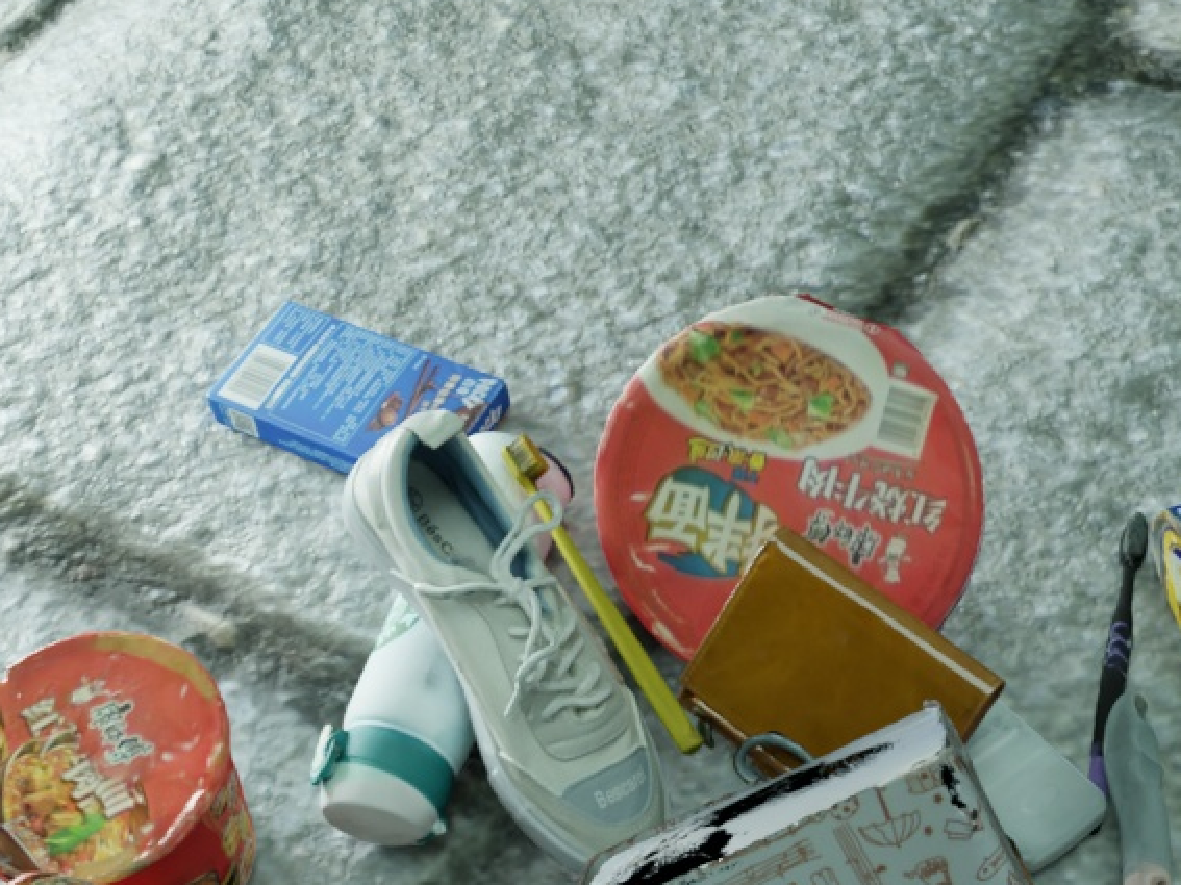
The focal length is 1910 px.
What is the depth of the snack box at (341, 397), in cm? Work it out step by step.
Opposite edges: (255, 338), (494, 426)
Actual size across the line of sight ≈ 14.6 cm
Size in pixels = sqrt((494 - 255)^2 + (426 - 338)^2) = 255 px
Depth = focal length * actual size / size in pixels = 1910 * 14.6 / 255 = 109.4 cm
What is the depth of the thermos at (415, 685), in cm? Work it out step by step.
Opposite edges: (511, 433), (360, 842)
Actual size across the line of sight ≈ 22.2 cm
Size in pixels = sqrt((511 - 360)^2 + (842 - 433)^2) = 436 px
Depth = focal length * actual size / size in pixels = 1910 * 22.2 / 436 = 97.3 cm
